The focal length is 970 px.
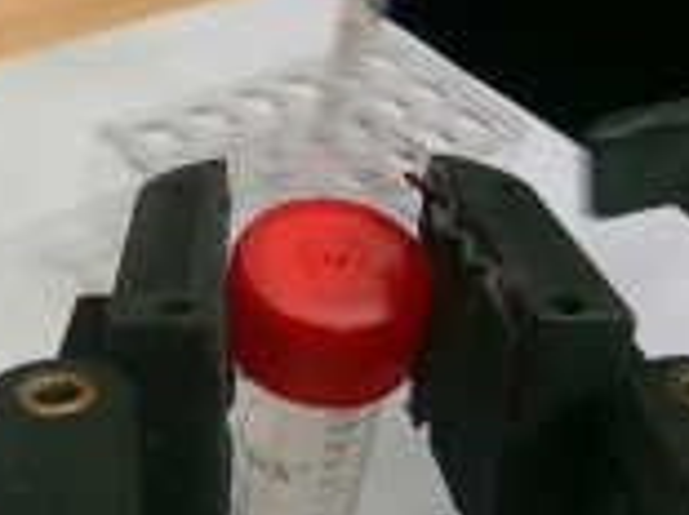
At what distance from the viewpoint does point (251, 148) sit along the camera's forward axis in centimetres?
34.0

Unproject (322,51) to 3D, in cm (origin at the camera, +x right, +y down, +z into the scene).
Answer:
(-1.3, -11.6, 53.8)

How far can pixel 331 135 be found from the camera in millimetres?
360

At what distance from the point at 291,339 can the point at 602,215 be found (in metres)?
0.18

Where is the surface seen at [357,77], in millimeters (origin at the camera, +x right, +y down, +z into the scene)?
(4, -71, 380)

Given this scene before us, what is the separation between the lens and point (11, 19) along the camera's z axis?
20.45 inches

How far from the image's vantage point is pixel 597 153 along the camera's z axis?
9.40 inches

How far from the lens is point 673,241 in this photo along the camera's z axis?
49.1 cm

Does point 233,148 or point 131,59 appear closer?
point 233,148

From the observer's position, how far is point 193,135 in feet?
1.10

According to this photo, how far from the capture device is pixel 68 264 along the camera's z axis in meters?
0.37

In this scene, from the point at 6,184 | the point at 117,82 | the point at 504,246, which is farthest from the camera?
the point at 117,82

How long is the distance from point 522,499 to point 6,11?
0.52 meters

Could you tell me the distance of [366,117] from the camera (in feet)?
1.23

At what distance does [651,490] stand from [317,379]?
3.3cm

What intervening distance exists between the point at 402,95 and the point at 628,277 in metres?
0.15

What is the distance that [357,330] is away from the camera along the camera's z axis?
87 mm

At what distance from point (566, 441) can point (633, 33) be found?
1046 mm

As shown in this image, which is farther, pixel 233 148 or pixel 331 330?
pixel 233 148

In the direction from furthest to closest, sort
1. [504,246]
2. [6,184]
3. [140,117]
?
[6,184], [140,117], [504,246]

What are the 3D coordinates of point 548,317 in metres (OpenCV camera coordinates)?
(0.014, 0.004, 0.070)

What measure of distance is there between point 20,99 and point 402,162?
0.19 m
